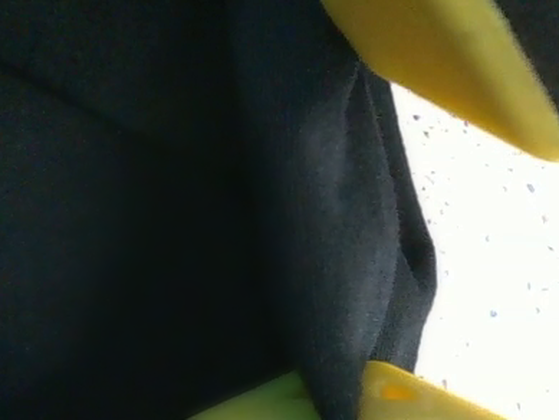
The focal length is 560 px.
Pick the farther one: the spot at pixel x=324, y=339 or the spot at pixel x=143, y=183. spot at pixel x=143, y=183
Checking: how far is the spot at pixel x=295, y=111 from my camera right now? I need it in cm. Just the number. 8.3
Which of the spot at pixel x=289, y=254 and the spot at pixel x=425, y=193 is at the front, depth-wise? spot at pixel x=289, y=254
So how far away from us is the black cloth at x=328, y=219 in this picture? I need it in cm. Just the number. 8.1
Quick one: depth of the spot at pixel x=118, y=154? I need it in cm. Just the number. 10.4
